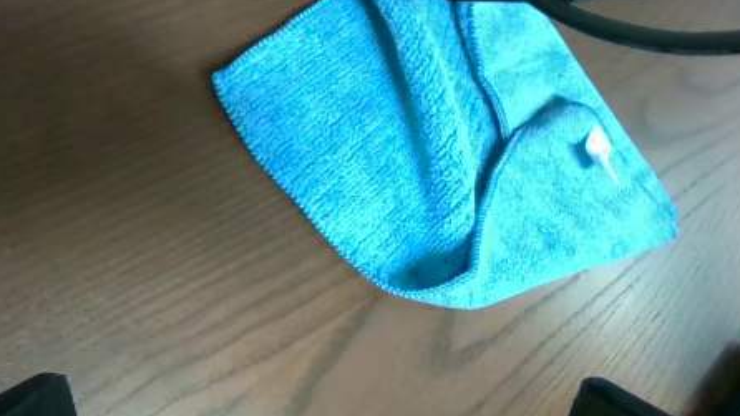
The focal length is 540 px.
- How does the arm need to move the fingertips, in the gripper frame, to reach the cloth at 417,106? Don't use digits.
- right two inches, up zero inches and forward seven inches
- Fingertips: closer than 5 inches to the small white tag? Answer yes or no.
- no
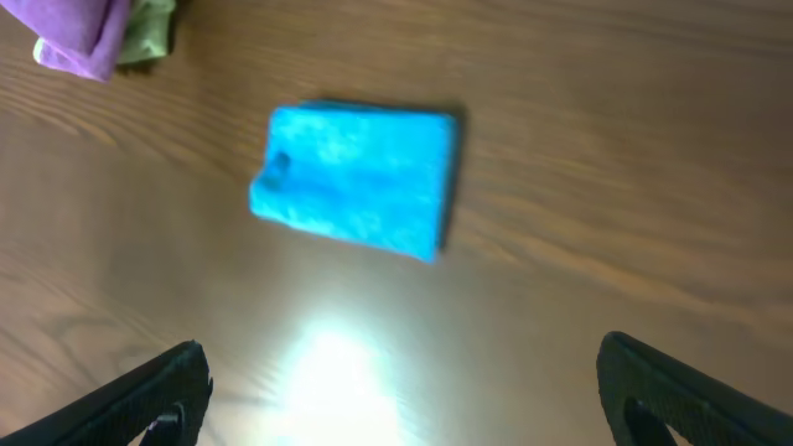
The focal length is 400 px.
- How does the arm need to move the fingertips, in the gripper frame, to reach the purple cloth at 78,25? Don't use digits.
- left eleven inches, up three inches and forward thirteen inches
